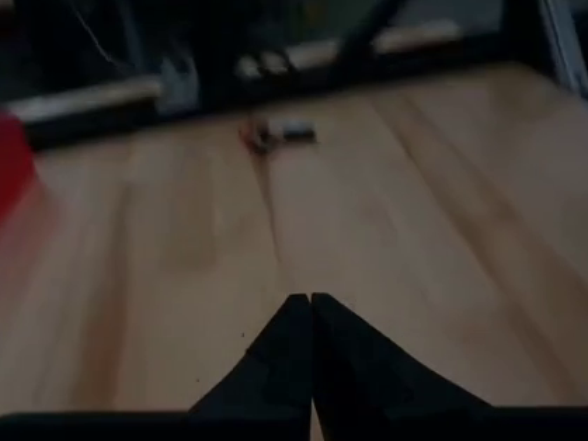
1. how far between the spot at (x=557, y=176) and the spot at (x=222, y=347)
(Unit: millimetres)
about 300 millimetres
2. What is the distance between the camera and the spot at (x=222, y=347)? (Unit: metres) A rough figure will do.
about 0.28 metres
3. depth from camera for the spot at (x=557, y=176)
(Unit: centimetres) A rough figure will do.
about 38 centimetres
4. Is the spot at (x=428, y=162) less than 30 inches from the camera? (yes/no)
yes
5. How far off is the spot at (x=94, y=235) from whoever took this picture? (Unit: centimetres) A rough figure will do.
about 39 centimetres
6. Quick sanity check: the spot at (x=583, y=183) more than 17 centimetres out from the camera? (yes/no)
yes
